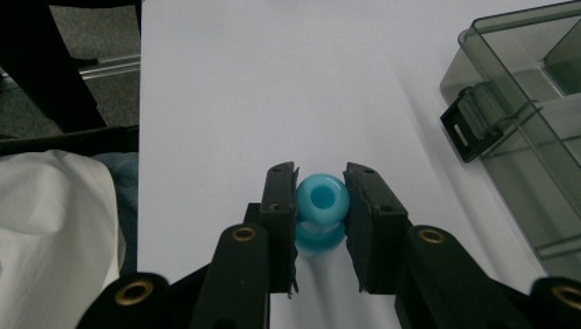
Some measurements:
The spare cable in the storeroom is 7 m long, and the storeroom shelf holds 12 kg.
Compute the depth of the spot at (124,252) in camera coordinates.
=> As far as I can tell, the spot at (124,252) is 235 mm from the camera.
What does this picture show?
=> A black two-jawed gripper holds a shiny blue object over a white table, with a clear greyish plastic box on the right and white fabric at the lower left.
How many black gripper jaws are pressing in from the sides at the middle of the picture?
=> There are two black gripper jaws.
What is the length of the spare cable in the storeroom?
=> The spare cable is 7 m long.
So which is further, the spot at (208,44) or the blue spool-shaped bead at pixel (319,202)?
=> Seen from the camera, of the spot at (208,44) and the blue spool-shaped bead at pixel (319,202) the further one is the spot at (208,44).
The open compartment box at pixel (528,137): less than 270 mm from camera? (Y/N)
=> Y
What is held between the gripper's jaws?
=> A shiny blue object
As seen in the photo, which lies farther from the camera: the spot at (124,19) or the spot at (303,303)?
=> Comparing the spot at (124,19) with the spot at (303,303), the object at greater depth is the spot at (124,19).
